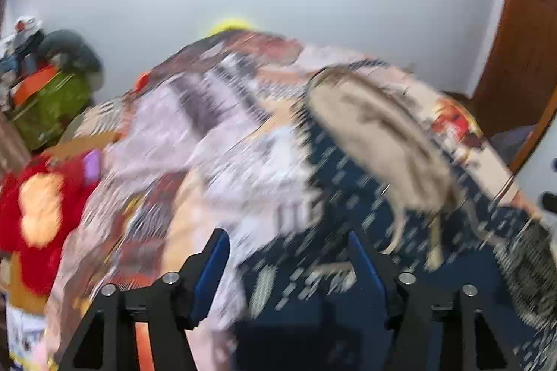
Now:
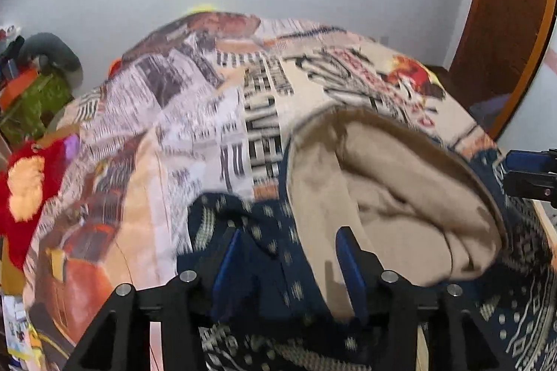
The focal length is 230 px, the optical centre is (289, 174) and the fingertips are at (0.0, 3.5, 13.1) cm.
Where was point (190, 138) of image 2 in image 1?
[242, 189]
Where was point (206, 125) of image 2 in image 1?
[261, 178]
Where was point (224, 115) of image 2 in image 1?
[281, 168]
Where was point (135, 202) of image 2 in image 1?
[177, 256]
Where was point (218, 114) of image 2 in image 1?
[273, 165]
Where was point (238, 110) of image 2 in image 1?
[294, 161]
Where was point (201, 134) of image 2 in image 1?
[255, 188]
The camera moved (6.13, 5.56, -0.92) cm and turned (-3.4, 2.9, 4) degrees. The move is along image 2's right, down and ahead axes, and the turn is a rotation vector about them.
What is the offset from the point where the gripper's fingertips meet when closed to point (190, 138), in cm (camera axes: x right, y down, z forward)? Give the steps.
In image 1: (242, 189)
Lens distortion: too large to triangulate
Depth by eye ≈ 28.1 cm
Right of the camera ≈ -13.2 cm
Down from the camera ≈ -4.9 cm
From the fingertips = (right, down, depth) − fingertips = (-13.2, -4.9, 28.1) − (0.0, 3.5, 13.1) = (-13.2, -8.4, 15.0) cm
Between the fingers? no
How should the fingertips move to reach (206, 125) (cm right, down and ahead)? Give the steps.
In image 1: (261, 178)
Lens distortion: too large to triangulate
Depth by eye ≈ 28.9 cm
Right of the camera ≈ -11.1 cm
Down from the camera ≈ -6.7 cm
From the fingertips = (right, down, depth) − fingertips = (-11.1, -6.7, 28.9) − (0.0, 3.5, 13.1) = (-11.1, -10.2, 15.8) cm
Between the fingers? no
